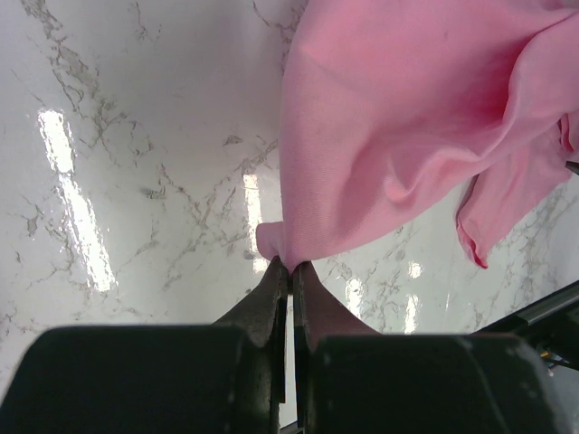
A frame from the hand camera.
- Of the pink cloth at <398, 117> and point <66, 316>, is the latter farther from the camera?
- no
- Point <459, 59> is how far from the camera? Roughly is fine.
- Its depth is about 292 millimetres.
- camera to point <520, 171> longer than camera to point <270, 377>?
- yes
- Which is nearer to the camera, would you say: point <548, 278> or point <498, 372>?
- Looks like point <498, 372>.
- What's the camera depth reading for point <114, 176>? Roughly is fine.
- That's 220 millimetres.
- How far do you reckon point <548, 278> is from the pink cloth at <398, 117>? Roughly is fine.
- My estimate is 429 millimetres.
